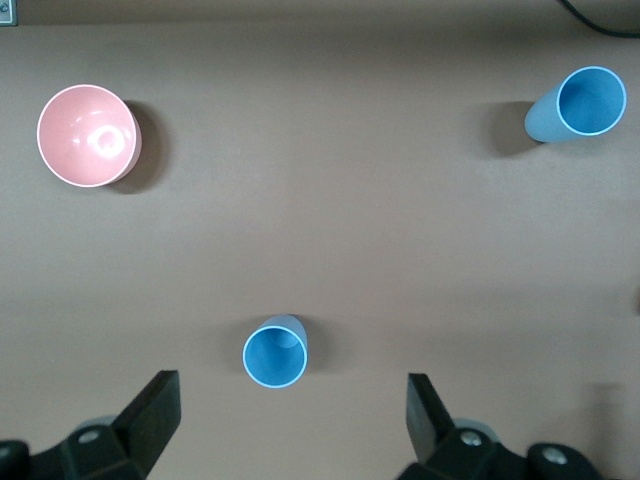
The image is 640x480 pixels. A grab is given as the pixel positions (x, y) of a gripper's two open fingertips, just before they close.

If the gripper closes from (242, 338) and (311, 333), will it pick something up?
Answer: Yes

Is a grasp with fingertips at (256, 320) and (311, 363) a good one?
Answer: Yes

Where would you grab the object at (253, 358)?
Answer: [[245, 335], [310, 363]]

